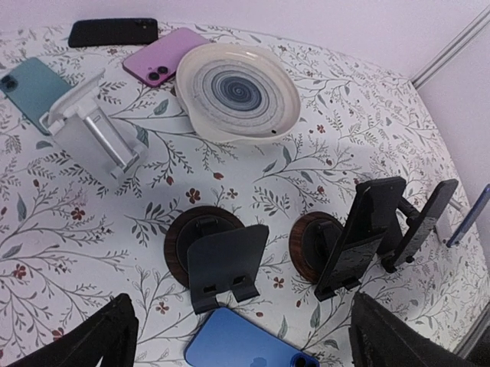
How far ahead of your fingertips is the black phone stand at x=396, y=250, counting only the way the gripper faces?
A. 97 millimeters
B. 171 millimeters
B
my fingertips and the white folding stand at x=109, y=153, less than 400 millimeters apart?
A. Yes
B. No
A
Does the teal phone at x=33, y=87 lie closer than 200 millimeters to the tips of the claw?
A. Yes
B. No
B
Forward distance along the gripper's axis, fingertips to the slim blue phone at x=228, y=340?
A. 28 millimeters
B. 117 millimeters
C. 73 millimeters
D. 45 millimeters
C
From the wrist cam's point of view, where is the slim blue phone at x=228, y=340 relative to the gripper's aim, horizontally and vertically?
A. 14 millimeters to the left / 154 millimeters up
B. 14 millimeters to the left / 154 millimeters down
B
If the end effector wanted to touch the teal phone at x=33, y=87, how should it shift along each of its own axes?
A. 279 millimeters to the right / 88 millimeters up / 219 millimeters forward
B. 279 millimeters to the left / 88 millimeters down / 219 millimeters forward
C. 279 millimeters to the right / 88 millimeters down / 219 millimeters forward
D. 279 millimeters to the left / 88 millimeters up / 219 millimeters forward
D
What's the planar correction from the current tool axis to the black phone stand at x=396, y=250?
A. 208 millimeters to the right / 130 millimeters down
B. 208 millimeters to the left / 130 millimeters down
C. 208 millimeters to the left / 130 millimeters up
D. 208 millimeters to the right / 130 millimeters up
A
